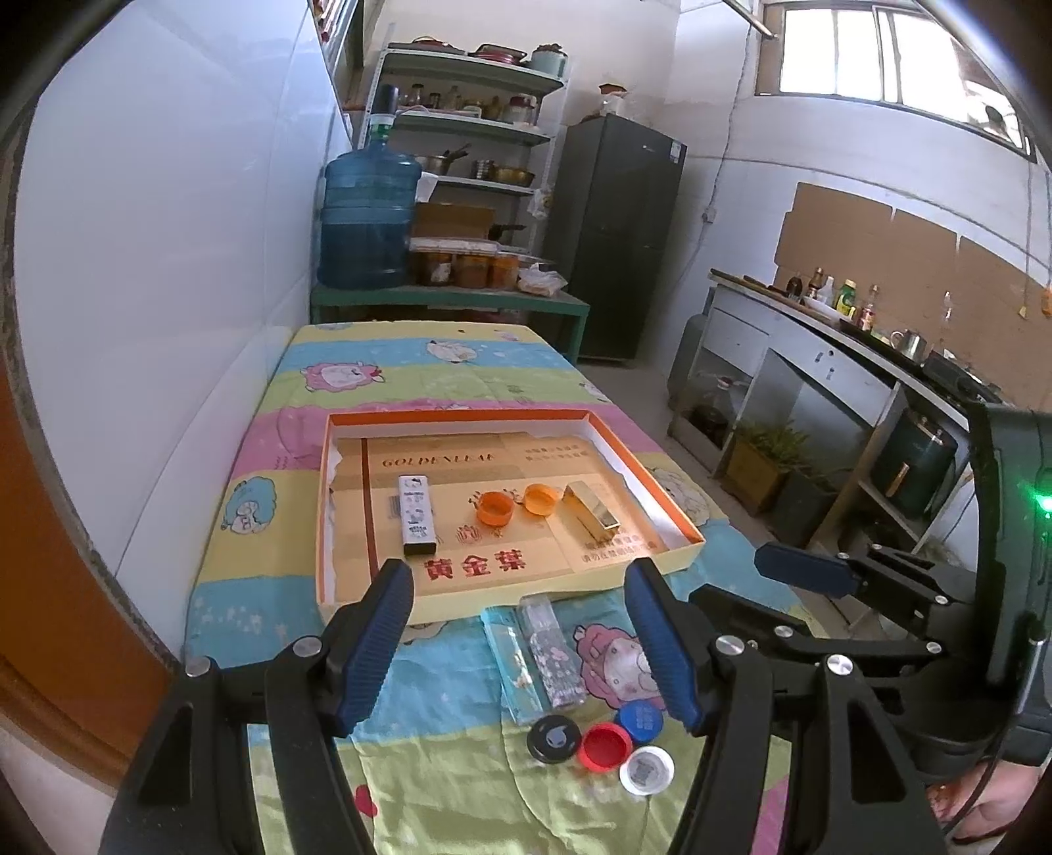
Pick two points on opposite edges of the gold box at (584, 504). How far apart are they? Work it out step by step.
Actual size ≈ 6.3 cm
Endpoints: (567, 484), (612, 537)
Size in pixels = √((612 - 567)² + (537 - 484)²) = 70 px
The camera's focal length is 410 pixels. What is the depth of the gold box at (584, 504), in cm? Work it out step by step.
Depth = focal length · actual size / size in pixels = 410 · 6.3 / 70 = 36.9 cm
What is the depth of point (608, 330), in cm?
227.7
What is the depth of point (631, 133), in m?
1.543
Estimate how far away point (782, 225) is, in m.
1.440
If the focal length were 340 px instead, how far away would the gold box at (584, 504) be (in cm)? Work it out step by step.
Depth = focal length · actual size / size in pixels = 340 · 6.3 / 70 = 30.6 cm
